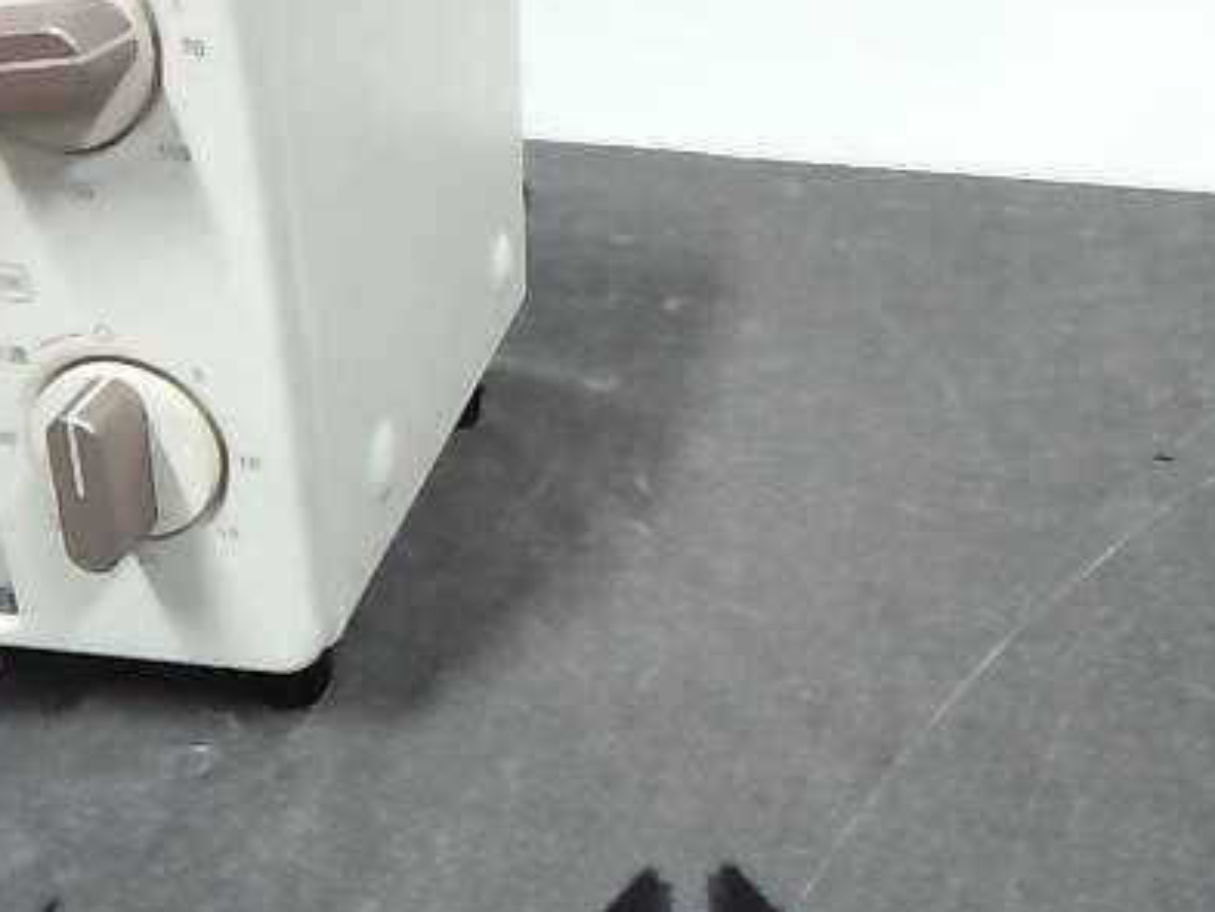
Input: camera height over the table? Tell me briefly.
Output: The camera is at 208 millimeters.
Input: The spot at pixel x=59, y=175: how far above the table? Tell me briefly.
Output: Its height is 129 millimeters.
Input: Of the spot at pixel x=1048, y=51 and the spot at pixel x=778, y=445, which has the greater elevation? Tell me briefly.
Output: It's the spot at pixel x=1048, y=51.
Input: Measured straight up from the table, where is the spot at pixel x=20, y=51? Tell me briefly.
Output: Its height is 153 millimeters.
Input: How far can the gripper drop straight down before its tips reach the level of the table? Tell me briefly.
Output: The tips are 114 millimeters up.
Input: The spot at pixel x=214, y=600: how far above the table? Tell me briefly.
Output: It's 44 millimeters up.
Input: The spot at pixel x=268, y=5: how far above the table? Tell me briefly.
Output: It's 155 millimeters up.
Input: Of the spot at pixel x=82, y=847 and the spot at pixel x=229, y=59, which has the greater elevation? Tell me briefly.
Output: It's the spot at pixel x=229, y=59.
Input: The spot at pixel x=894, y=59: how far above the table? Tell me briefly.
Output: Its height is 50 millimeters.
